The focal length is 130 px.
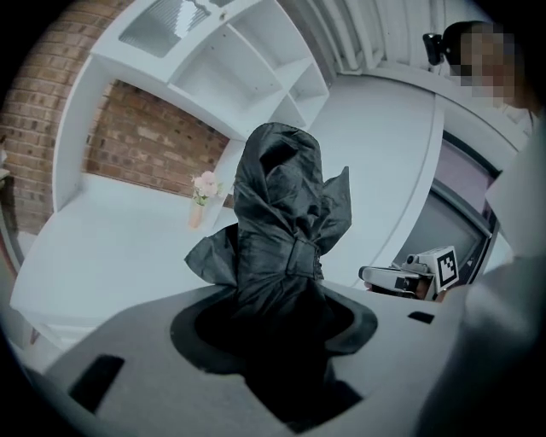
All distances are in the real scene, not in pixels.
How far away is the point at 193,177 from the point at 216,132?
11.98 inches

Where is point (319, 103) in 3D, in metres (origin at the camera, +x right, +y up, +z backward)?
(0.302, 0.755, -0.657)

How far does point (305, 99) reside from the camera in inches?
28.03

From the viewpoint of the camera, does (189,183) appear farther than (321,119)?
No

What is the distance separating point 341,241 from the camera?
0.803m

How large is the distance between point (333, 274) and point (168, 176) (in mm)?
1210

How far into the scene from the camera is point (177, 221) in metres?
0.551

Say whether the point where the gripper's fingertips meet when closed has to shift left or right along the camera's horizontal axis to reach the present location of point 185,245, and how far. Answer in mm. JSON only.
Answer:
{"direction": "left", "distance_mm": 374}

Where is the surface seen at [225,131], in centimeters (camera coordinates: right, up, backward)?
(-24.0, 43.1, -55.2)

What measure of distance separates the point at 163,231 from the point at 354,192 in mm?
1104

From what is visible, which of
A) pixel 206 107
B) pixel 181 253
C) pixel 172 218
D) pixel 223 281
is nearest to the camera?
pixel 223 281

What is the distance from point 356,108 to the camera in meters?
0.814

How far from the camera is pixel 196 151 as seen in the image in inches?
25.01

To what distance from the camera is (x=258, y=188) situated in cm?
10.0

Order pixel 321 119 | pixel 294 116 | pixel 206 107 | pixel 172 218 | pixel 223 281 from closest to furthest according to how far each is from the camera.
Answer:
pixel 223 281, pixel 206 107, pixel 172 218, pixel 294 116, pixel 321 119

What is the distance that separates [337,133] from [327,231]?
1.173 metres

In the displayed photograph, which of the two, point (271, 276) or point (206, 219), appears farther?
point (206, 219)

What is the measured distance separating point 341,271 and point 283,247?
0.879 metres

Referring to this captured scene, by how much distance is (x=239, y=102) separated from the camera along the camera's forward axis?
0.556m

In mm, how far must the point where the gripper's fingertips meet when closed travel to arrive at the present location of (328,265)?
855

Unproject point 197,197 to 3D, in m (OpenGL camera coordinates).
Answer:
(-0.351, 0.094, -0.539)

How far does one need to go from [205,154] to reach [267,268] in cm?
83.0

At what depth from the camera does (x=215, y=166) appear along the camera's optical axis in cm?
76.7

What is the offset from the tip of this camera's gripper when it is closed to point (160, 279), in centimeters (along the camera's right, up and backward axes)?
(-34.2, -12.9, -17.6)

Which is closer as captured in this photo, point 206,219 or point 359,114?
point 206,219

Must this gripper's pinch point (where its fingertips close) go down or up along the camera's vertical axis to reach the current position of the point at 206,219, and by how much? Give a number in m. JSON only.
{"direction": "up", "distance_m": 0.043}

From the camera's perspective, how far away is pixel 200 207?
58.0 cm
